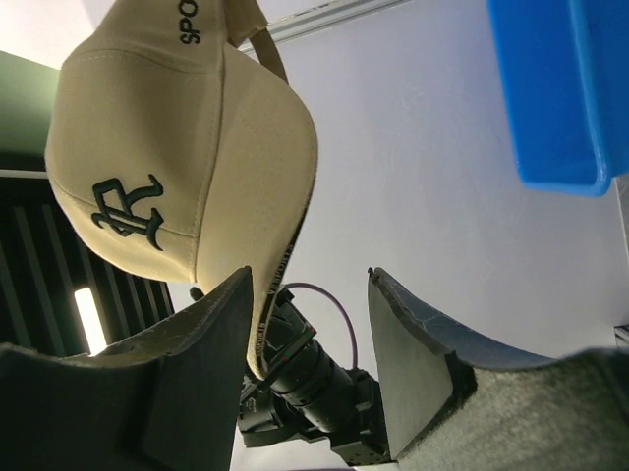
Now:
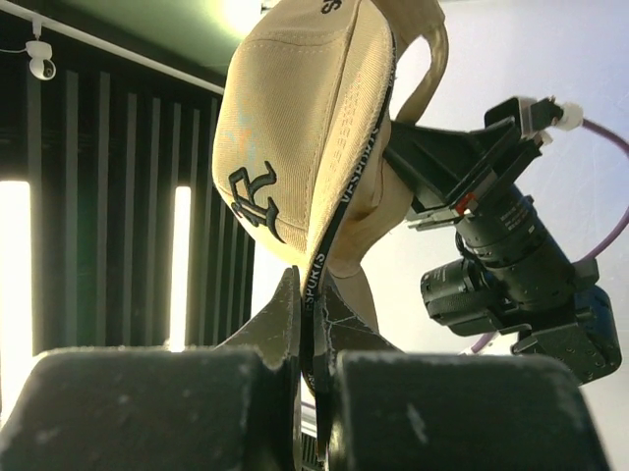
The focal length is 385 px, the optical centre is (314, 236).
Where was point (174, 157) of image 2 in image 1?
[60, 263]
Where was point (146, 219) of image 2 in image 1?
[50, 340]
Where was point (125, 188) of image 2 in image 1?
[11, 318]
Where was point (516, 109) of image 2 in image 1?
moved
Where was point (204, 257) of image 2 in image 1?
hidden
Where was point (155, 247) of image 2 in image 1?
hidden
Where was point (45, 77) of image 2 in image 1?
out of view
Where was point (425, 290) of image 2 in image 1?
moved
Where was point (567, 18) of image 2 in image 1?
[390, 30]
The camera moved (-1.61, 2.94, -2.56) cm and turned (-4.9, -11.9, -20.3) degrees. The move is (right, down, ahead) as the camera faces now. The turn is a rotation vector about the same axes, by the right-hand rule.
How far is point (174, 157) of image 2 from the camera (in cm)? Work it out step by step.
In image 1: (60, 263)
Lens distortion: small
Without the rotation = (60, 263) rotated by (4.9, 11.9, 20.3) degrees = (171, 162)
Parallax in y = 162 - 157 = 5 px, too small to triangulate
Depth by eye: about 214.2 cm
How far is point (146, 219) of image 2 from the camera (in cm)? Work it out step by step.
In image 1: (50, 340)
Lens distortion: small
Without the rotation = (50, 340) rotated by (4.9, 11.9, 20.3) degrees = (144, 224)
Parallax in y = 224 - 219 = 5 px, too small to triangulate
Depth by eye: about 201.5 cm
